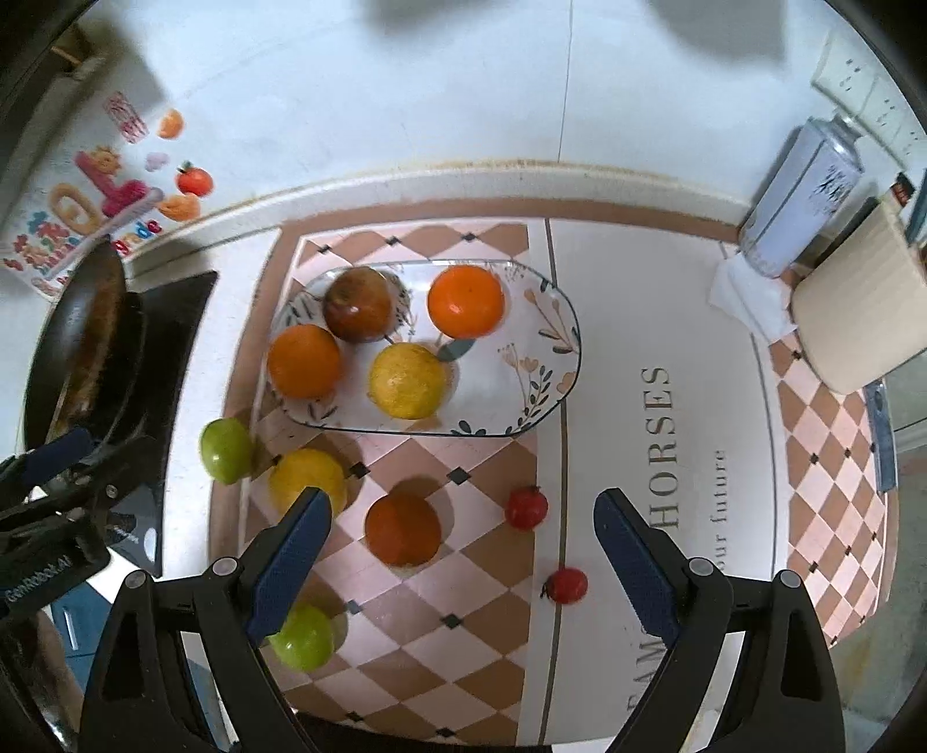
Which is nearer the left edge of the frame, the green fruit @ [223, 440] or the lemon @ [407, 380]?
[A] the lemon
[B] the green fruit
[B] the green fruit
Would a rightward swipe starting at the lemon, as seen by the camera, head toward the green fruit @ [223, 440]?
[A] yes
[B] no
[B] no
